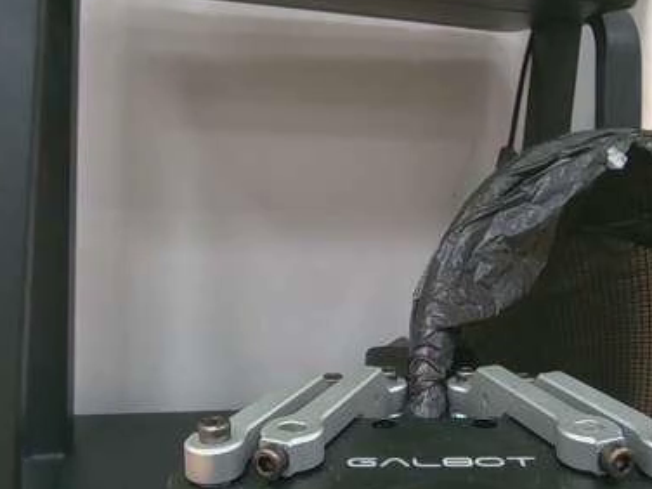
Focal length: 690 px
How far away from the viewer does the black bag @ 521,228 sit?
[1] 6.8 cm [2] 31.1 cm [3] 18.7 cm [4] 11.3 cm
3
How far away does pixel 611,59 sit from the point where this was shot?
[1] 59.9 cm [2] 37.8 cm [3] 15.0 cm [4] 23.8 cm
1
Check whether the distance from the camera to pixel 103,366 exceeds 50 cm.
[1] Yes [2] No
1
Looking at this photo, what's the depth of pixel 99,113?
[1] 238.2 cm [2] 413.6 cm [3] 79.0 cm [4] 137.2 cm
3
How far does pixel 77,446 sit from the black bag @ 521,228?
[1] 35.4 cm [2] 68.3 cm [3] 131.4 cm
2
